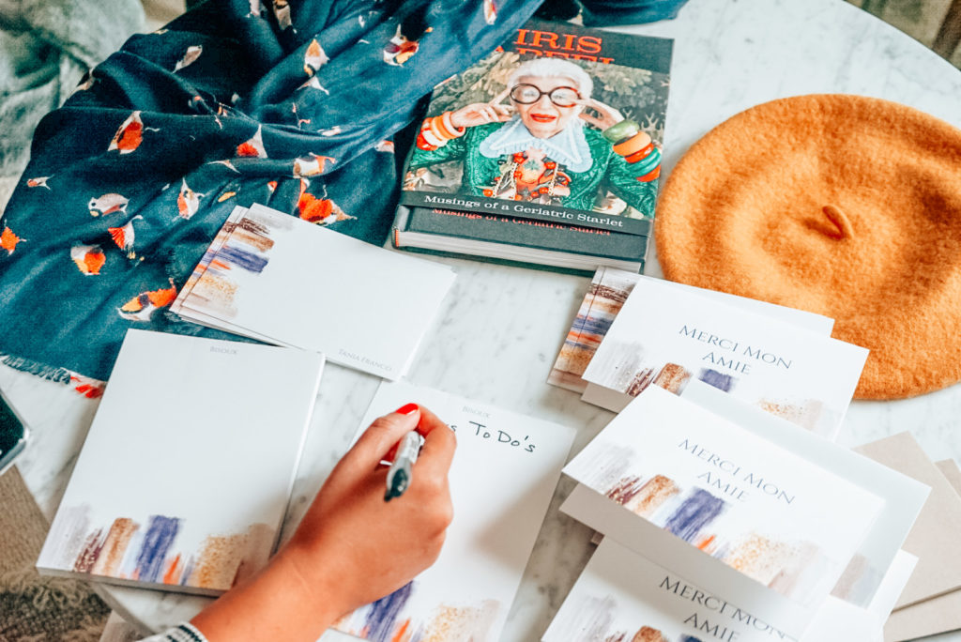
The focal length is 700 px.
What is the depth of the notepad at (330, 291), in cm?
72.7
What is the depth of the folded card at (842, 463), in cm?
54.0
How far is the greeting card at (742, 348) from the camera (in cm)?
64.2
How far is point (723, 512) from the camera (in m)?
0.52
